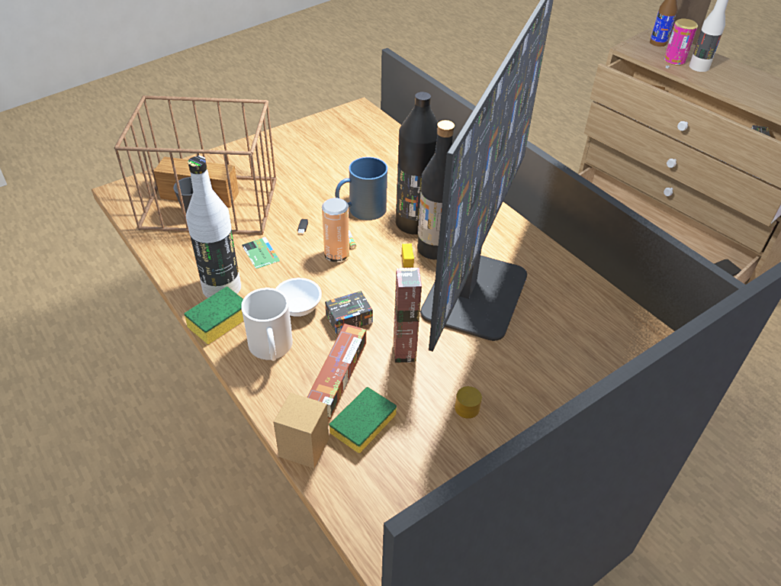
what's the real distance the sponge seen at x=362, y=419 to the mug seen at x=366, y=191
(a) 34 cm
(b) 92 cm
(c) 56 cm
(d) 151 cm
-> c
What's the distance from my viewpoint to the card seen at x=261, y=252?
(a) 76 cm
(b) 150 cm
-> b
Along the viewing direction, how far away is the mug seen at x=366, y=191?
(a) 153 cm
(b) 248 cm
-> a
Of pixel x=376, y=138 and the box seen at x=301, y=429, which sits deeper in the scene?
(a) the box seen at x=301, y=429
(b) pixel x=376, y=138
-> b
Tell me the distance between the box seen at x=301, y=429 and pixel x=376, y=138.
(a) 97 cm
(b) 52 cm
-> a
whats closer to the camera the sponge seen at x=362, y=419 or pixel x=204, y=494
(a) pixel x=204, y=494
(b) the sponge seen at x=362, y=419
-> b
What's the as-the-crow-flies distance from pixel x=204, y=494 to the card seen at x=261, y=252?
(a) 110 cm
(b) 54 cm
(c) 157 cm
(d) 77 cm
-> d
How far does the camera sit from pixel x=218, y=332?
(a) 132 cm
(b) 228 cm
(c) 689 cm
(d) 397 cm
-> a
